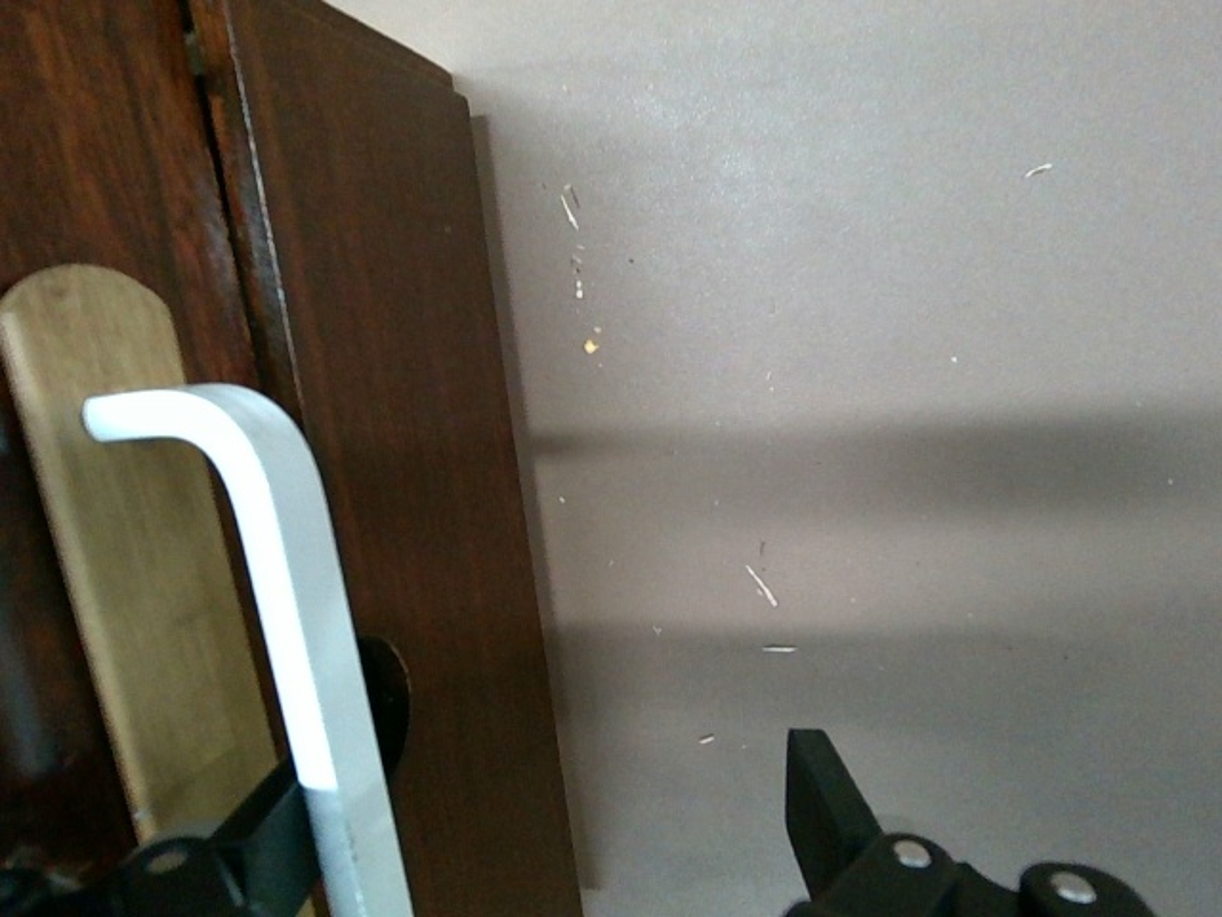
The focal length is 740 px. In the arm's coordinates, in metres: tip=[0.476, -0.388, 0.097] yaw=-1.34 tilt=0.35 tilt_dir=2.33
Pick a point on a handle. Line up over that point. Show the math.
Handle: at (249, 438)
Where the gripper would land: (676, 567)
Offset right in the image ≈ -0.035 m
Offset up in the image ≈ 0.078 m
Image right, in the arm's axes = (cos(yaw), sin(yaw)) = (cos(-1.34), sin(-1.34)) = (0.229, -0.973)
Image up, in the arm's axes = (-sin(yaw), cos(yaw)) = (0.973, 0.229)
Move = offset right × image right + offset up × image up = -0.035 × (0.229, -0.973) + 0.078 × (0.973, 0.229) = (0.068, 0.052) m
Target = tip + move = (0.476, -0.388) + (0.068, 0.052) = (0.544, -0.336) m
Distance to move = √(0.068² + 0.052²) = 0.086 m
Lined up already (within 0.02 m)? 0.086 ≥ 0.02, so no
